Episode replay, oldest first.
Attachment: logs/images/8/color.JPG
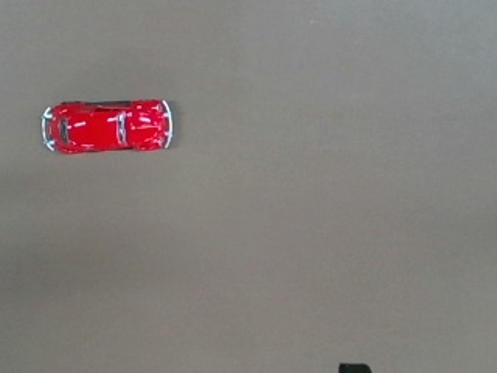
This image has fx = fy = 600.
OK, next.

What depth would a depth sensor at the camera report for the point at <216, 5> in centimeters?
52.8 cm
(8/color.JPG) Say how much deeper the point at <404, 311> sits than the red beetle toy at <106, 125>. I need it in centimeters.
9.4 cm
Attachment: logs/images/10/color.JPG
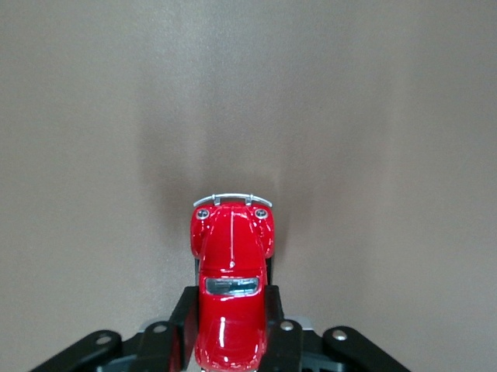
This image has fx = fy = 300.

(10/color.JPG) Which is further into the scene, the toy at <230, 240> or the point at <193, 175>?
the point at <193, 175>
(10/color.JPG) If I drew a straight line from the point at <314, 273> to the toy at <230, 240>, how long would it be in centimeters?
7.0 cm
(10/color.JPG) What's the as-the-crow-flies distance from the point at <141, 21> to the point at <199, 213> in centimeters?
10.6 cm
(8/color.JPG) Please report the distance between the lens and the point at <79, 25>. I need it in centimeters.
52.3 cm
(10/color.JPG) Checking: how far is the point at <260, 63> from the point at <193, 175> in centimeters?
7.2 cm
